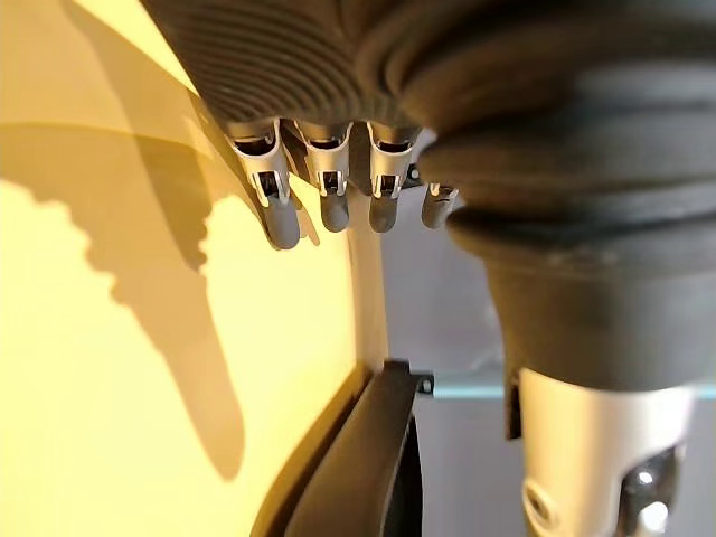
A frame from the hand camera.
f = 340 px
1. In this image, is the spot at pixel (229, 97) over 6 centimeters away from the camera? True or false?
true
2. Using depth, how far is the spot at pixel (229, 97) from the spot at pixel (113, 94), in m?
Around 0.040 meters.
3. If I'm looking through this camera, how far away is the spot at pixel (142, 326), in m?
The spot at pixel (142, 326) sits about 0.100 meters away.
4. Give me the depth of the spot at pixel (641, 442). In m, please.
0.055 meters.
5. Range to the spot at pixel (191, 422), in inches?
The spot at pixel (191, 422) sits about 4.6 inches away.
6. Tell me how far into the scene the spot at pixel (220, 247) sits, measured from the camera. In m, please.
Somewhere near 0.134 meters.
